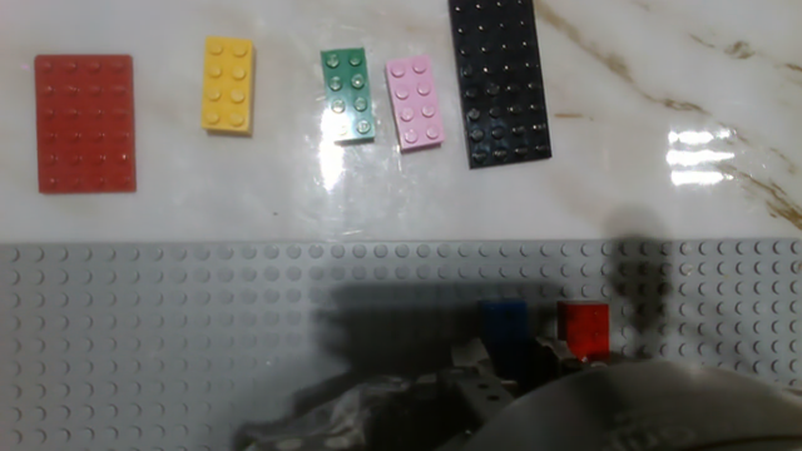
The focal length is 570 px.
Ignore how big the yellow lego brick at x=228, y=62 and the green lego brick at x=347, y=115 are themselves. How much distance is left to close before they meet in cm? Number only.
2
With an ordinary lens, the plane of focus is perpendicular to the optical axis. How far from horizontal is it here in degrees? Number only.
6
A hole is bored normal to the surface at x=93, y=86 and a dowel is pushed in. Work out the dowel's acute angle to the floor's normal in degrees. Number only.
2
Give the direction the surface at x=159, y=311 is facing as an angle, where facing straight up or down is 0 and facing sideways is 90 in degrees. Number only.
0
